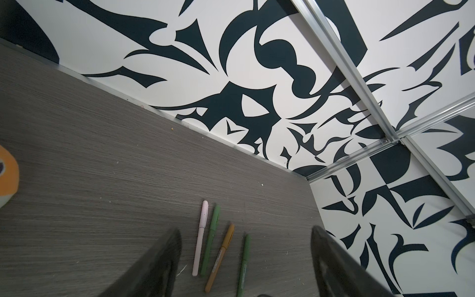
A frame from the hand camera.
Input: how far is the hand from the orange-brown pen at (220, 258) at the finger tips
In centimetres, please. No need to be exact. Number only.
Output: 33
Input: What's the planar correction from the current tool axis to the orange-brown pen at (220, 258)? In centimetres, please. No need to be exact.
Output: left by 5 and down by 29
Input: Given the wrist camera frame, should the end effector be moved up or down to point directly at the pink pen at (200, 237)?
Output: down
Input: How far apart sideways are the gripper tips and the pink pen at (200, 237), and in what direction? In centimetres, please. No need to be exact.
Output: left by 9
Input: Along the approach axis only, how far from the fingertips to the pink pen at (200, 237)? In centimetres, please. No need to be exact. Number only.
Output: 17
